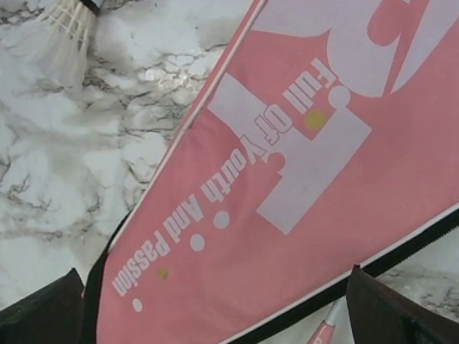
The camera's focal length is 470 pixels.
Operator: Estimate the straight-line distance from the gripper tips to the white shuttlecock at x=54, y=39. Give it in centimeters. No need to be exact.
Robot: 26 cm in a straight line.
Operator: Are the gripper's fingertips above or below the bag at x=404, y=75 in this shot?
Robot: The gripper's fingertips appear below the bag at x=404, y=75 in the shot.
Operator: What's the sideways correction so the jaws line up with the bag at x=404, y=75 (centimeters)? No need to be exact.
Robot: Estimate: 10 cm to the right.
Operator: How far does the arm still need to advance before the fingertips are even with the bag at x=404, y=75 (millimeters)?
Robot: About 139 mm.
